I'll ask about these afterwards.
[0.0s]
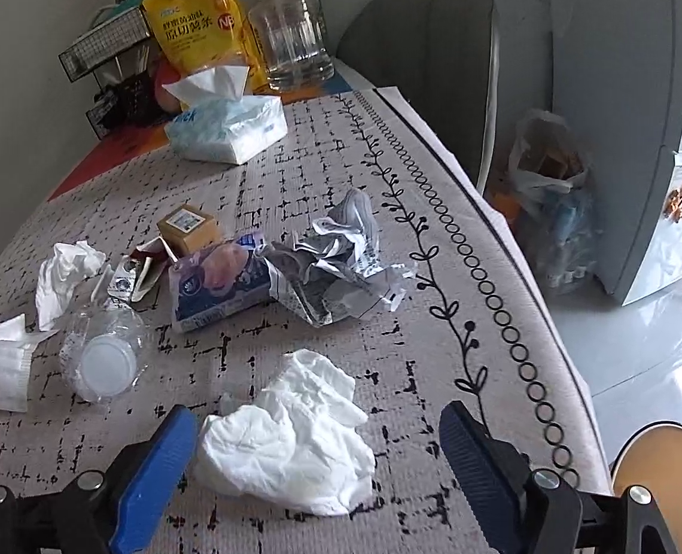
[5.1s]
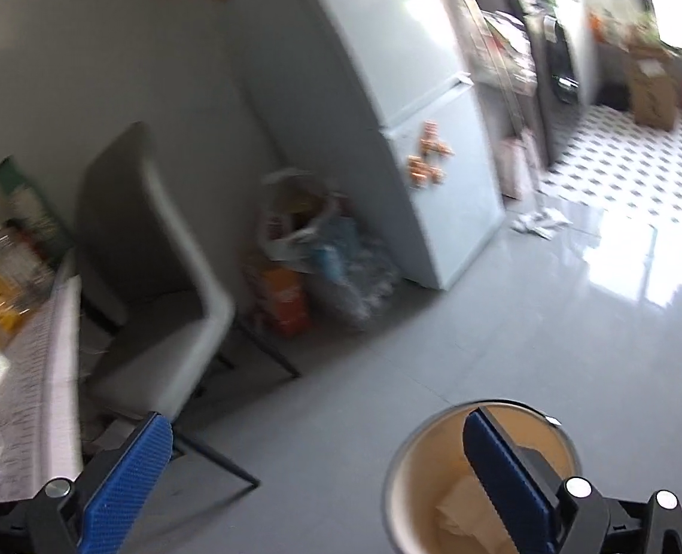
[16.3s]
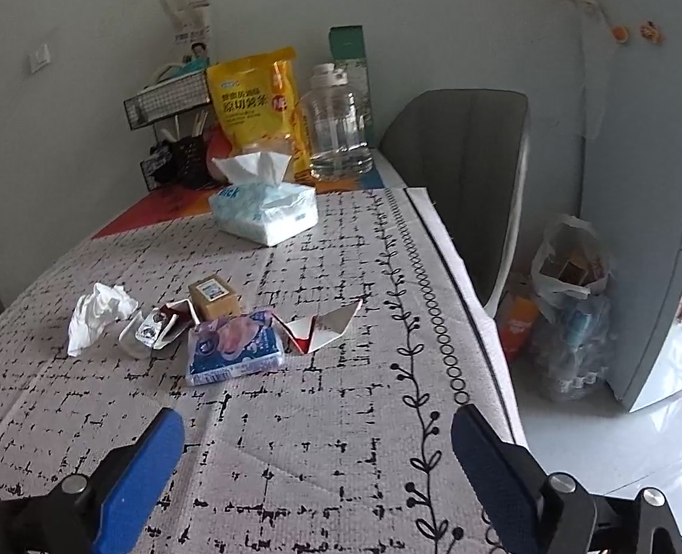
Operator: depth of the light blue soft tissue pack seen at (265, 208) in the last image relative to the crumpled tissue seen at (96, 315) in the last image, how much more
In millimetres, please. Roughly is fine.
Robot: 121
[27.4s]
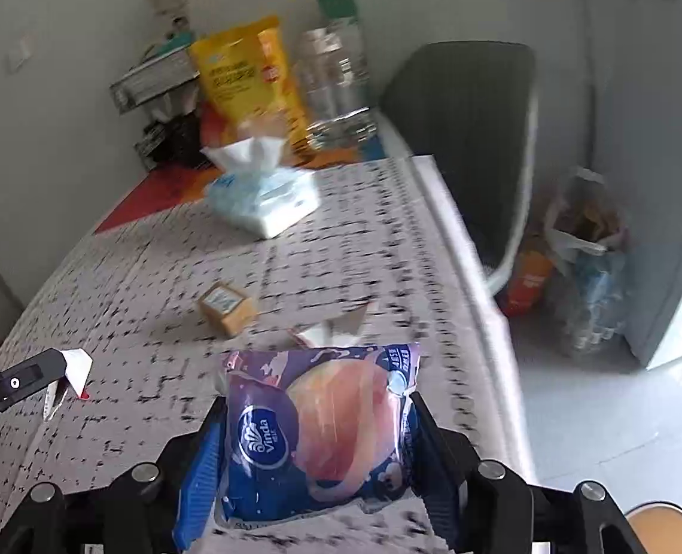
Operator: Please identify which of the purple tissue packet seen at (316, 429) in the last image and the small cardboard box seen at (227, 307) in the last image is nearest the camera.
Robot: purple tissue packet
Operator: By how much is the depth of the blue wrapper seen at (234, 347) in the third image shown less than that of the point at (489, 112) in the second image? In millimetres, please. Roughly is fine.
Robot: 922
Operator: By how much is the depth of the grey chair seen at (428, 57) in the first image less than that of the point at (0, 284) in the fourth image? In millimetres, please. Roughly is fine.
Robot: 535
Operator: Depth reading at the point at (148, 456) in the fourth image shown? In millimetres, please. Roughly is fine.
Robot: 228
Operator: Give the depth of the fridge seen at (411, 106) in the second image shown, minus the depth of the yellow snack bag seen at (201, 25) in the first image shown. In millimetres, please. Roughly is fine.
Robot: 316
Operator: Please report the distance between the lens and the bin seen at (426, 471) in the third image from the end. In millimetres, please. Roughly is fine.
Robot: 458
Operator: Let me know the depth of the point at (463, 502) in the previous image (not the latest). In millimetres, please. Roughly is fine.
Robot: 156
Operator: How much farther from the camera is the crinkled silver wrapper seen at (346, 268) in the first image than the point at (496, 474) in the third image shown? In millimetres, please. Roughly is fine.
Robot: 99
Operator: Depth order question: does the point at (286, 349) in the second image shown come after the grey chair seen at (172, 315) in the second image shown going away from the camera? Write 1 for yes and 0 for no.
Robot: 1
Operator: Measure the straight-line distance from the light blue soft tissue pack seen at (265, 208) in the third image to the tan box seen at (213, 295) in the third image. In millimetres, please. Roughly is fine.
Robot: 164
